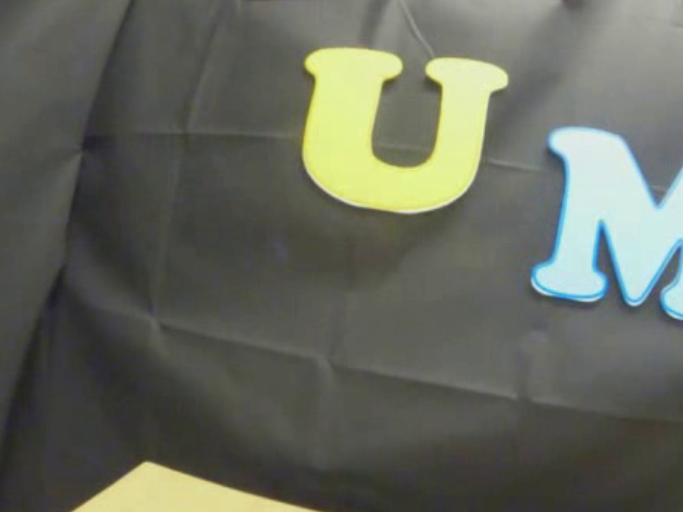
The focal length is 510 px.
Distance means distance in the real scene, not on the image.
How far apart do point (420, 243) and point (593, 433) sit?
1.678ft

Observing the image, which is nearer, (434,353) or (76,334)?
(434,353)

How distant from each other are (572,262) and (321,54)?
677 mm

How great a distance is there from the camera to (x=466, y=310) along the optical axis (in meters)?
0.850

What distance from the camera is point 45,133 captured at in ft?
3.472

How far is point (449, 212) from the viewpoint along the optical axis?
34.38 inches

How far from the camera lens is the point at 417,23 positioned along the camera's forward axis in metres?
0.938

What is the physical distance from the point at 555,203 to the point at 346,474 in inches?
27.48

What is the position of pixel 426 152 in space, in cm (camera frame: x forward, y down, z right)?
(91.4, -22.5, 16.1)

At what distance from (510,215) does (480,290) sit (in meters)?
0.159

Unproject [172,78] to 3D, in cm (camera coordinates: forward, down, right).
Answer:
(109.2, -50.4, -39.8)

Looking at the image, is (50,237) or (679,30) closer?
(679,30)

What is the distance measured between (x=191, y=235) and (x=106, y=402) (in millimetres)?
527

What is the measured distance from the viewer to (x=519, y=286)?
827 millimetres

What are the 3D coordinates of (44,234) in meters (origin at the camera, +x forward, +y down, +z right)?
(1.124, -0.088, -0.765)

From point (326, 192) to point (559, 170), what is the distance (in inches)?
17.27

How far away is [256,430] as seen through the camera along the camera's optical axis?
3.103 feet

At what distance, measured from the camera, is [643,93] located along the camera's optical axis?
0.789 m

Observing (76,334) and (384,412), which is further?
(76,334)

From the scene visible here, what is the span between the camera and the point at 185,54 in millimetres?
1088

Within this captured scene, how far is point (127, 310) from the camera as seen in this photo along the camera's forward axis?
1.070 m
